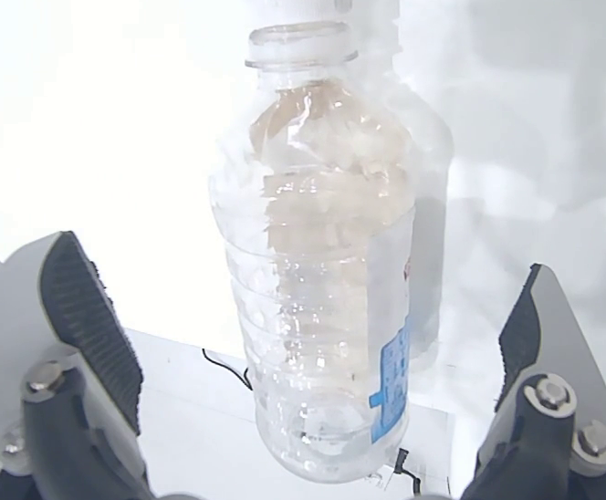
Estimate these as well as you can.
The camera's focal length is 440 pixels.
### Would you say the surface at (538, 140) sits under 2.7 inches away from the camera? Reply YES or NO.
NO.

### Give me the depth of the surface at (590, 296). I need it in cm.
15.7 centimeters.

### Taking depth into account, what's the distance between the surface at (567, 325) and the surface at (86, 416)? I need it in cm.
10.3 centimeters.

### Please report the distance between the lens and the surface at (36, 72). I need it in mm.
205 millimeters.

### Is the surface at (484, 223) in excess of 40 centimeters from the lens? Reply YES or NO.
NO.

